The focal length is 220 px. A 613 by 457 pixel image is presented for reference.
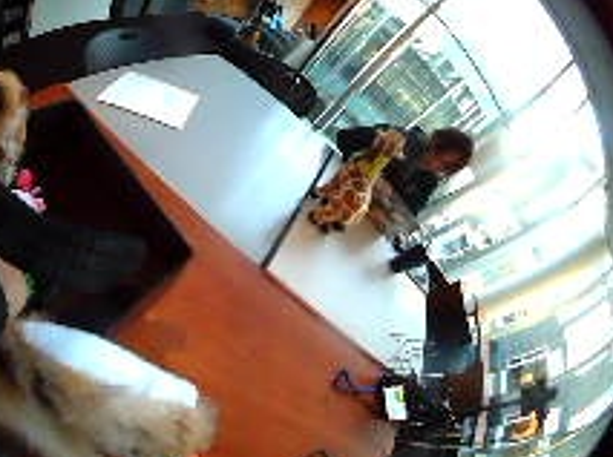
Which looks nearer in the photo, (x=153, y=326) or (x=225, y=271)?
(x=153, y=326)

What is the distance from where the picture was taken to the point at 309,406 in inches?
15.74

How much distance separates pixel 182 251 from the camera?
277mm

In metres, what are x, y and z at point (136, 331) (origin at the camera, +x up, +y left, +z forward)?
(-0.175, 0.274, 0.265)

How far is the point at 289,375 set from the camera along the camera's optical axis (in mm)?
408

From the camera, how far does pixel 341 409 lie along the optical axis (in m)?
0.444

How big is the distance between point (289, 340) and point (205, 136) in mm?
596

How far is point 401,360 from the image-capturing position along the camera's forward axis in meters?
0.661

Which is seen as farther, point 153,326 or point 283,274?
point 283,274

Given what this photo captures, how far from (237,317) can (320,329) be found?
224 millimetres

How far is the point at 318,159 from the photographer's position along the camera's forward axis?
0.896 meters

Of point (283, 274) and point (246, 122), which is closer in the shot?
point (283, 274)

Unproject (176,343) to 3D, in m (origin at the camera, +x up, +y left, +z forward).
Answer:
(-0.202, 0.216, 0.301)

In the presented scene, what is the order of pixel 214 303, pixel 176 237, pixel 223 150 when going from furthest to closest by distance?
pixel 223 150 → pixel 214 303 → pixel 176 237

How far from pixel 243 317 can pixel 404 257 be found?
0.673m

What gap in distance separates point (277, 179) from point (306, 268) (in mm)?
295

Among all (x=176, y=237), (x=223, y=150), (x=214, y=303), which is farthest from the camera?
(x=223, y=150)

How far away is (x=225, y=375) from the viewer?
32.9 cm

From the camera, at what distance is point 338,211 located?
579 mm

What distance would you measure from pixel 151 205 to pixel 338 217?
44.1cm

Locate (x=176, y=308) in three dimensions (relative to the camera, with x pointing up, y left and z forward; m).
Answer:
(-0.147, 0.228, 0.329)

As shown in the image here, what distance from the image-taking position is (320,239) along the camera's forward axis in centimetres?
65.4

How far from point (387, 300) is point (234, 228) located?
58.4cm
